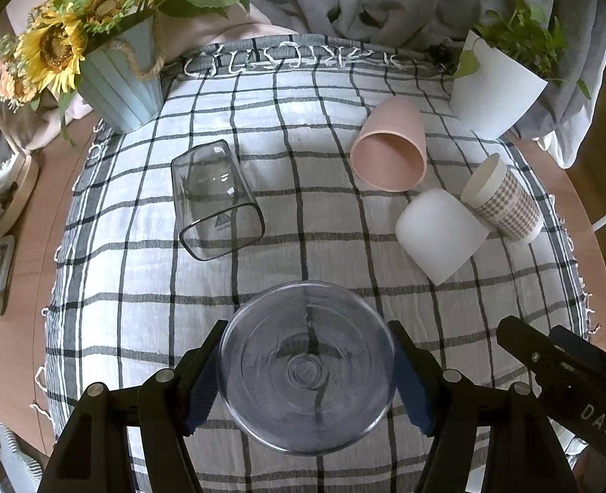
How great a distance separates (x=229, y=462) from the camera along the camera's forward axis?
0.151 meters

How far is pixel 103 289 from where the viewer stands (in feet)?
0.679

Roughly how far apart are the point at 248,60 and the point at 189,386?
0.462 meters

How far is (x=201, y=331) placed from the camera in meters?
0.198

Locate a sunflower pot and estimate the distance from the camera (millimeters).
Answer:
[115,83], 217 millimeters

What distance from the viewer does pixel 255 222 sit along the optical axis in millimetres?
240

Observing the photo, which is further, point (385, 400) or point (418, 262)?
point (418, 262)

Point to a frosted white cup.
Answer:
[438,232]

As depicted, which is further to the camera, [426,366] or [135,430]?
[135,430]

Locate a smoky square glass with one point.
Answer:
(212, 198)

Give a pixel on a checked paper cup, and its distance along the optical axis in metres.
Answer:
(502, 199), 0.206 metres

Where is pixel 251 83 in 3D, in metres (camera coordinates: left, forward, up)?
(0.082, 0.347, 0.257)

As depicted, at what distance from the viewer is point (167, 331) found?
196mm

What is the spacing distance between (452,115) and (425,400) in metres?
0.433

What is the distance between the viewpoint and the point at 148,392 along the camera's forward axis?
62 millimetres

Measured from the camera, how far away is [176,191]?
191mm

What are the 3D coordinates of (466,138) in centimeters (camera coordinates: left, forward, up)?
(-24.3, 31.3, 16.5)

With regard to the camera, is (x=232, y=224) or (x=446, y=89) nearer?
(x=232, y=224)

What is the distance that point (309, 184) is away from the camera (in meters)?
0.260

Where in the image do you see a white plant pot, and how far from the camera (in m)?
(493, 91), 0.242 m

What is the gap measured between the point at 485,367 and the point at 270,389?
8.60 inches

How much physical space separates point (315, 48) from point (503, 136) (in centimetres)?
35.9

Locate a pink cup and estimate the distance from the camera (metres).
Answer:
[389,151], 0.248 metres
